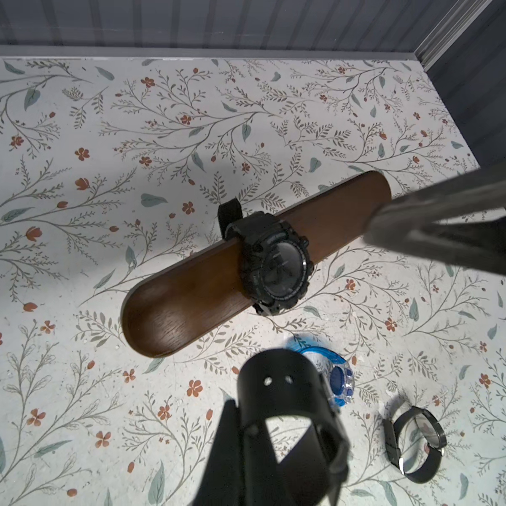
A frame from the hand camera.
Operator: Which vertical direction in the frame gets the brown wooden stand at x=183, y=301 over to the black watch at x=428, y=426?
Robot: Down
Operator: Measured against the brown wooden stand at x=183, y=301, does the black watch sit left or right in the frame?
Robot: Right
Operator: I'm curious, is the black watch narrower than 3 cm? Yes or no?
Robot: No
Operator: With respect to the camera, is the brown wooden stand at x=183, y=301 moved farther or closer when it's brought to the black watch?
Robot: Farther
